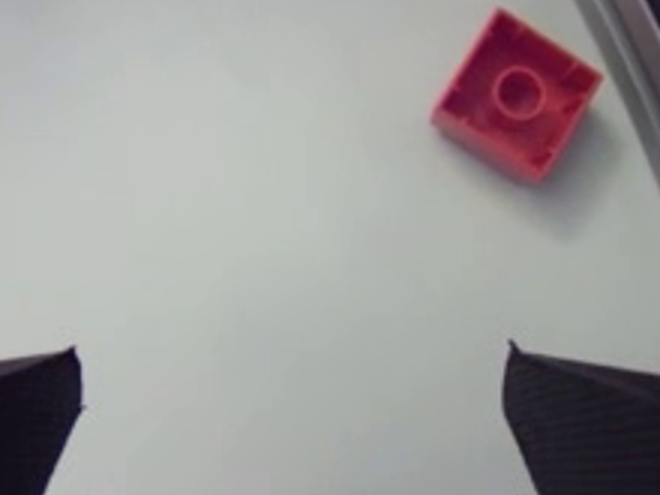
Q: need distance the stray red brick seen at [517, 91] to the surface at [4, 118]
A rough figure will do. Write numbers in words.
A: six inches
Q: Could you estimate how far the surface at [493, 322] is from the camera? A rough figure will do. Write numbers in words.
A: seven inches
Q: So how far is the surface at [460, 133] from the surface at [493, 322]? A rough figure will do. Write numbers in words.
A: two inches
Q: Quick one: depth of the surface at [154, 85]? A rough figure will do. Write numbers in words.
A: seven inches
